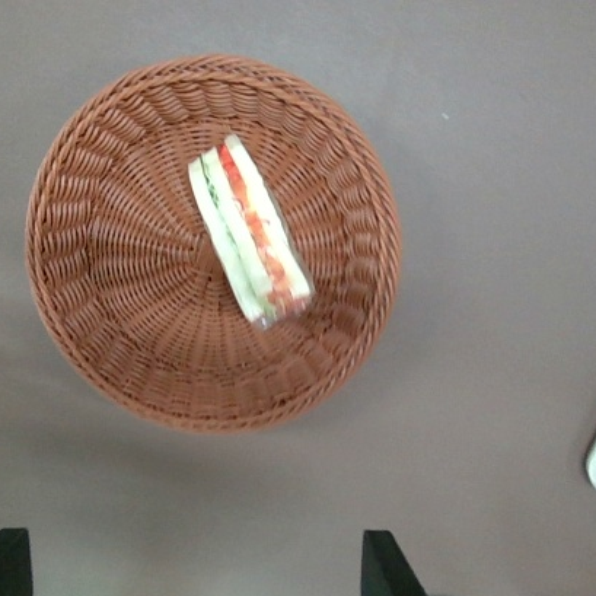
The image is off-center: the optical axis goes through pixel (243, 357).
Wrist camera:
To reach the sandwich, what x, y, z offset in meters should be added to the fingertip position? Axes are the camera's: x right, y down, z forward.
(0.017, -0.142, 0.229)
